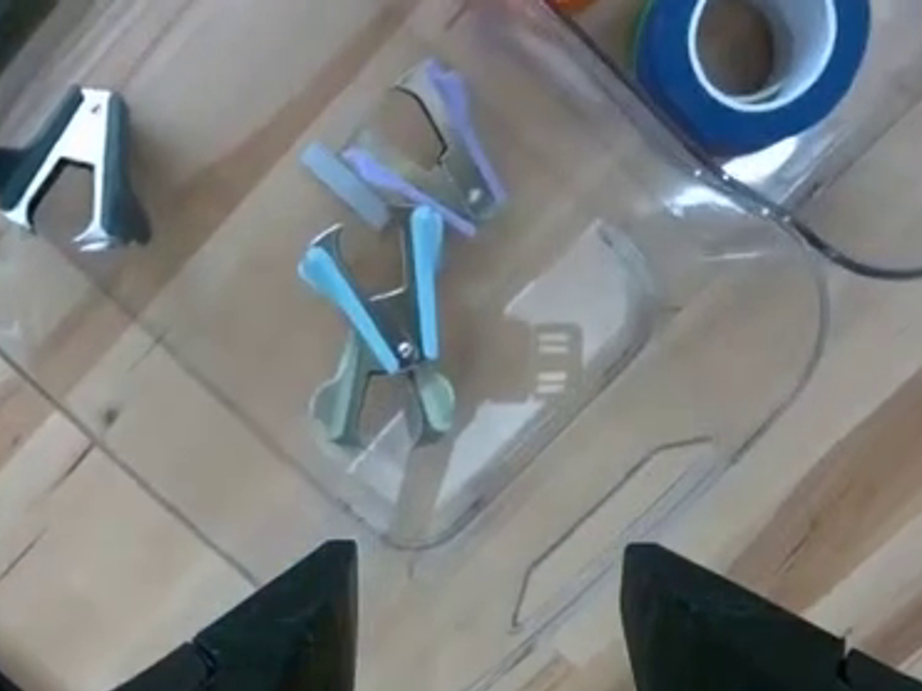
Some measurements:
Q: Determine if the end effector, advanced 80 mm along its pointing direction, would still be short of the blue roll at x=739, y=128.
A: Yes.
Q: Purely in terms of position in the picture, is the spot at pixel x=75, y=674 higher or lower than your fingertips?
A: Lower.
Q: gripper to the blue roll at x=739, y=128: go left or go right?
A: Right.
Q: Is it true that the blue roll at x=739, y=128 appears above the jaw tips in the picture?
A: Yes.
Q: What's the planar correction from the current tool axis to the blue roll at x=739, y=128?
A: Right: 84 mm; up: 65 mm.
